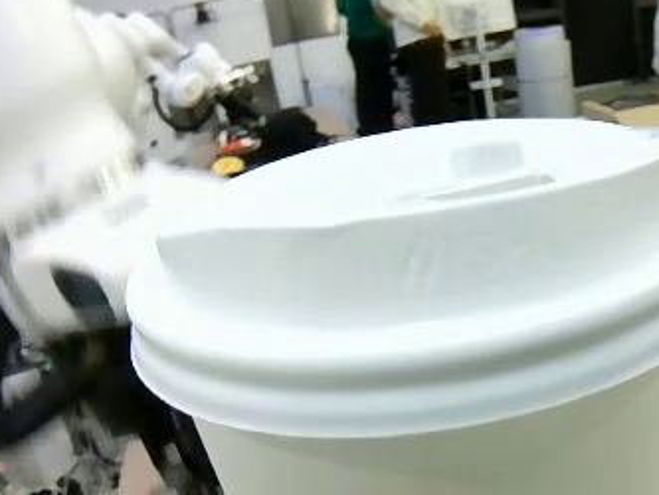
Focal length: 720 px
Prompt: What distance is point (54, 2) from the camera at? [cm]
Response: 28.0 cm

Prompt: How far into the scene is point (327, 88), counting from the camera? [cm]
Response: 626.3 cm

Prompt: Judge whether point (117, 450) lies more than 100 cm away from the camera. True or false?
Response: True

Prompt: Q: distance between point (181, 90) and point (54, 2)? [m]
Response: 1.987 m

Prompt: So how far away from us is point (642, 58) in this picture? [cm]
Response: 683.5 cm

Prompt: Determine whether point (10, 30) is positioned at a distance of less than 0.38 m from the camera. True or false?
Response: True

